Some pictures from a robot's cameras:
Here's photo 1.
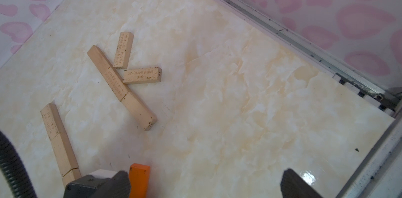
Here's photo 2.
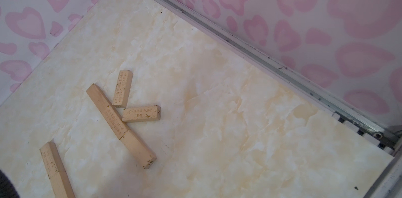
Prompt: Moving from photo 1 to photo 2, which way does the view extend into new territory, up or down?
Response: up

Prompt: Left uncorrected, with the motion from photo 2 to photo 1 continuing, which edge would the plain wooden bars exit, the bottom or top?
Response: top

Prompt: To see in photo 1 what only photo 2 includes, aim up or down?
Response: up

